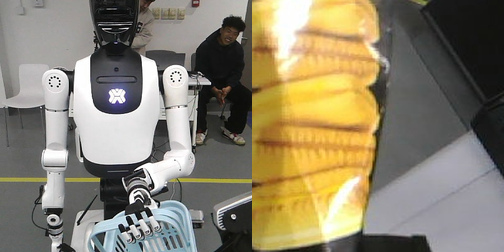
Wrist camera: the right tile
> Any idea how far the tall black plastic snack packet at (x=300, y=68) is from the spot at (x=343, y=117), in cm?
1.0 centimeters.
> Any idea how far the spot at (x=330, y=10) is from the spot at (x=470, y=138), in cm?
67.0 centimeters.
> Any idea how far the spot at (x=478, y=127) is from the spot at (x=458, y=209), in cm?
10.4 centimeters.
